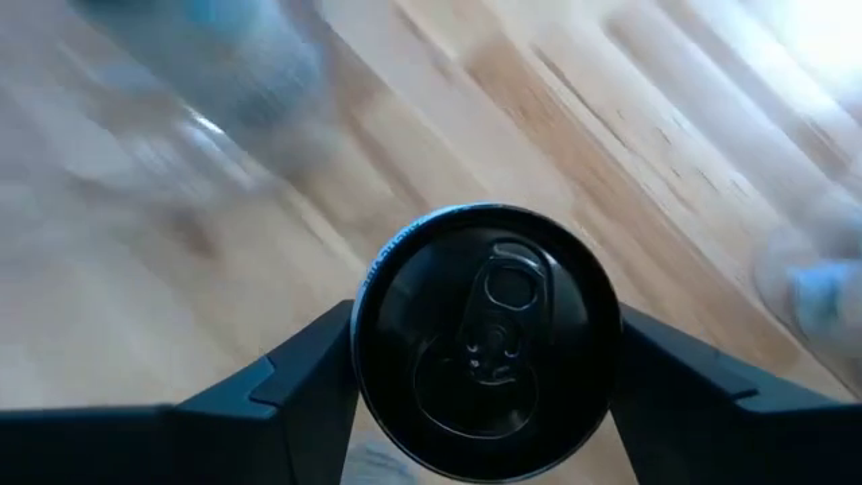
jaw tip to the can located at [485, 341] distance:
0.023 metres
